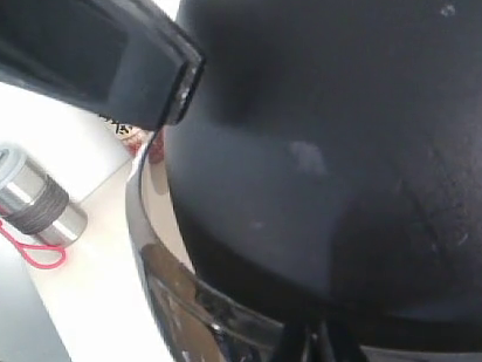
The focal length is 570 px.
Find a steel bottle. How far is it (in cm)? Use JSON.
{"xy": [21, 197], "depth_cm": 75.7}
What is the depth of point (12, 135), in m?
0.800
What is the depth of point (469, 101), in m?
0.115
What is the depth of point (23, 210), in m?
0.767
